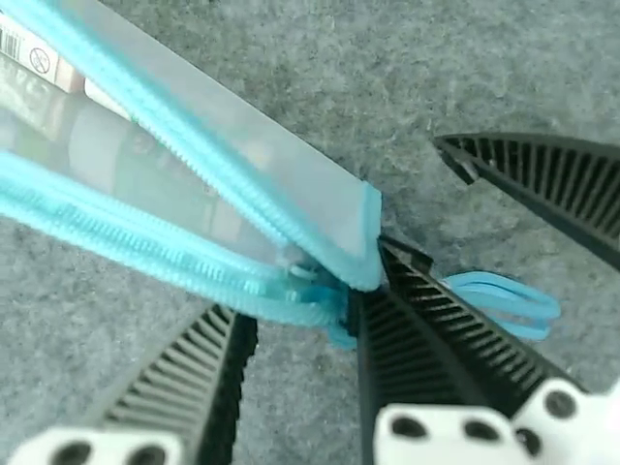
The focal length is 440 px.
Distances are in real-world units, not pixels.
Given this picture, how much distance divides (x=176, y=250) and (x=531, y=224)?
163 mm

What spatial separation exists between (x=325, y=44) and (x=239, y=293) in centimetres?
14.1

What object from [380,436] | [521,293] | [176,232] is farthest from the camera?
[521,293]

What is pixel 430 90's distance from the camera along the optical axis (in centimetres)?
20.1

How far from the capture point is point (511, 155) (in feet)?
0.411

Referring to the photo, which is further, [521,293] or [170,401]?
[521,293]

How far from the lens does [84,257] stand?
200 millimetres

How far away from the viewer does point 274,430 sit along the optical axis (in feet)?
0.650

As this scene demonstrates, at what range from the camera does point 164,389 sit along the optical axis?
8.8 cm

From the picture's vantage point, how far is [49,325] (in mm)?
199

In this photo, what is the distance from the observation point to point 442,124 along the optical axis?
20.1cm

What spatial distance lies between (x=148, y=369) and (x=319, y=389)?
0.119 m

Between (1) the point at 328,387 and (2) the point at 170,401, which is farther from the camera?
(1) the point at 328,387

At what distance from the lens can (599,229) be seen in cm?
10.9

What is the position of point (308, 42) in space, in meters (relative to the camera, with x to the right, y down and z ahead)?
(0.001, -0.090, 0.202)

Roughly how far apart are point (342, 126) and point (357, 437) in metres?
0.141

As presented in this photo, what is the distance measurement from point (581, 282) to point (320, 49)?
159 millimetres

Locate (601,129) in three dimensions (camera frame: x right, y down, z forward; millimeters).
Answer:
(135, -50, 201)

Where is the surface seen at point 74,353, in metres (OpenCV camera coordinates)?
(-0.105, 0.052, 0.199)

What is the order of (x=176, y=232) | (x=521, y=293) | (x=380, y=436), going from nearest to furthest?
(x=380, y=436) < (x=176, y=232) < (x=521, y=293)

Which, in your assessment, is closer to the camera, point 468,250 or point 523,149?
point 523,149

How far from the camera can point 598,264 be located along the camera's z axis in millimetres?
199

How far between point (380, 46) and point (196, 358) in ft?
0.544
